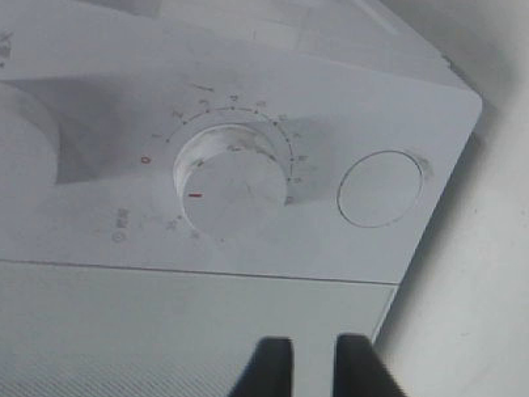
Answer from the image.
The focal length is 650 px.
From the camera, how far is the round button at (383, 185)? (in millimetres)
256 mm.
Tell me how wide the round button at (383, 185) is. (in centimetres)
My estimate is 3.5 cm.
